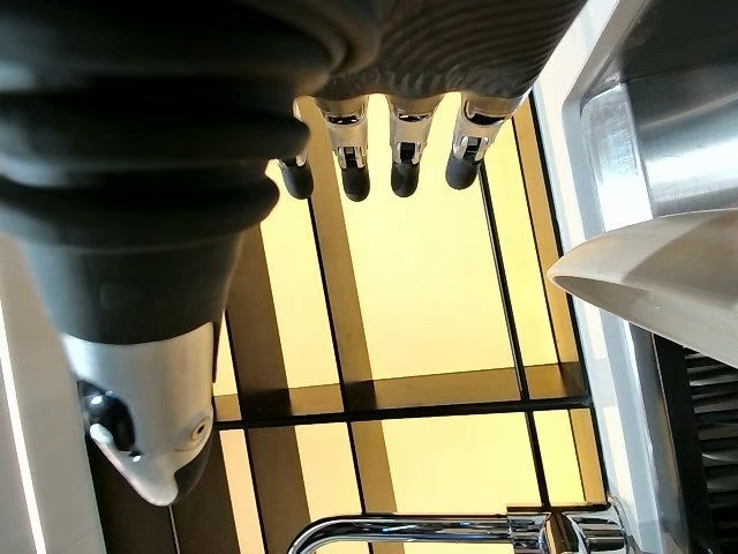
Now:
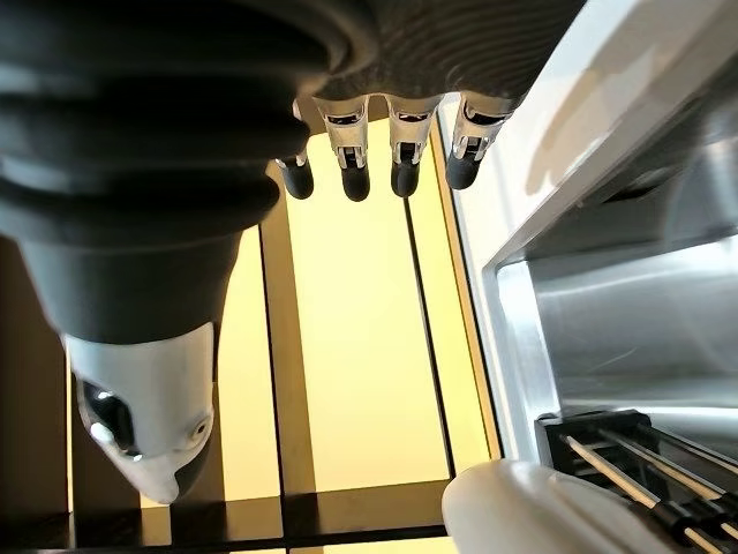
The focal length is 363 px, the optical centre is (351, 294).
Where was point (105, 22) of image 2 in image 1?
on the gripper
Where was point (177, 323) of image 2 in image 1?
on the gripper
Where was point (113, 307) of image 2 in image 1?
on the gripper
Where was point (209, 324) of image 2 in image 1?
on the gripper
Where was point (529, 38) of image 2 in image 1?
on the gripper
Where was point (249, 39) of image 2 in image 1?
on the gripper
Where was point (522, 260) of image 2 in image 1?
[620, 80]
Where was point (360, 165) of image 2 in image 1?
on the gripper
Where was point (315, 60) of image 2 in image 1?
on the gripper
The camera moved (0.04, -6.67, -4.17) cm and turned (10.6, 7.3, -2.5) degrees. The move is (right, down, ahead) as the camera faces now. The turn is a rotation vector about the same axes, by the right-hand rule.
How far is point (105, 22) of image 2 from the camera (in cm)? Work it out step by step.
In image 1: it moves with the camera, so can't triangulate
Estimated depth: about 3.9 cm
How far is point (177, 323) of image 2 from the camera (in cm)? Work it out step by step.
In image 1: it moves with the camera, so can't triangulate
Estimated depth: about 6.7 cm
